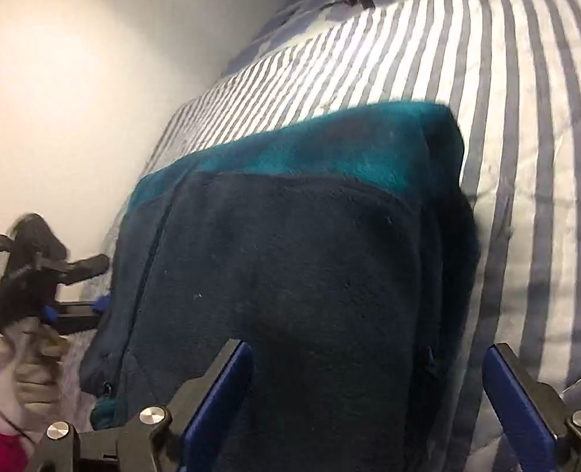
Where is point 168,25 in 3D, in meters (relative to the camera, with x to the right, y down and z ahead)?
(-0.296, -0.464, 0.686)

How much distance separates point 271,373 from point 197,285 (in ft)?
0.187

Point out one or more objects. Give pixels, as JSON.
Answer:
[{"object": "white wall", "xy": [11, 104]}]

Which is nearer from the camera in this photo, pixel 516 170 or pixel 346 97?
pixel 516 170

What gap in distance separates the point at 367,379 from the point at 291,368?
2.5 centimetres

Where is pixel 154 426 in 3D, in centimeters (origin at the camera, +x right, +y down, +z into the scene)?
(-3.3, 4.2, 7.1)

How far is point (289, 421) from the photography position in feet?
0.353

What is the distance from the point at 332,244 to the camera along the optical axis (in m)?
0.124

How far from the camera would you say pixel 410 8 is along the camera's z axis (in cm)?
36.1

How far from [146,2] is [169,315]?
790mm

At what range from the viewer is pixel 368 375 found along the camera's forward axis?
10.6cm

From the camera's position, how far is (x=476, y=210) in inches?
6.85

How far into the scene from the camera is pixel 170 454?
6.6cm

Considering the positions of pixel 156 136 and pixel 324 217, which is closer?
pixel 324 217

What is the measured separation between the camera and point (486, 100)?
21.1cm

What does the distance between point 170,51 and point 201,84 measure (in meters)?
0.109

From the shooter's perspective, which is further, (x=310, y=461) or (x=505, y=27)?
(x=505, y=27)

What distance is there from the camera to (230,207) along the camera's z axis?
166 millimetres
